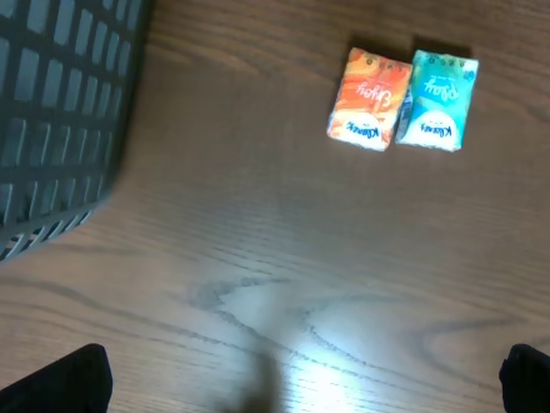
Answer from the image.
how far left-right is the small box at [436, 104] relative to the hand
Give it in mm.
right 108 mm
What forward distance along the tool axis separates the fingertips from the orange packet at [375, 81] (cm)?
28 cm
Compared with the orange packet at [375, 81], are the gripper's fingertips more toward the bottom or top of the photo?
bottom
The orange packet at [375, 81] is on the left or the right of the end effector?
right
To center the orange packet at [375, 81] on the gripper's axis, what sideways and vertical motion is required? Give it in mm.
right 59 mm / up 32 mm
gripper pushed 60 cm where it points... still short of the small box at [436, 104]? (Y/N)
N
